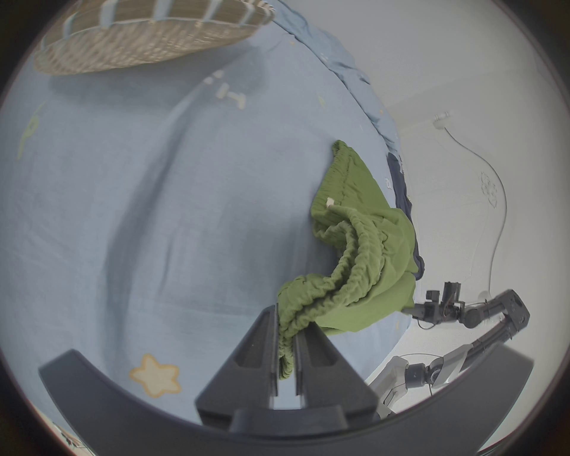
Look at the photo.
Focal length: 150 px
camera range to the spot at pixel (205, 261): 96 mm
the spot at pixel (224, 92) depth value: 114 mm
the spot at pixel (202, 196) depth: 99 mm
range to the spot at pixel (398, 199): 529 mm
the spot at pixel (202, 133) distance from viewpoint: 100 mm
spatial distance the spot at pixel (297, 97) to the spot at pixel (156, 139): 214 mm
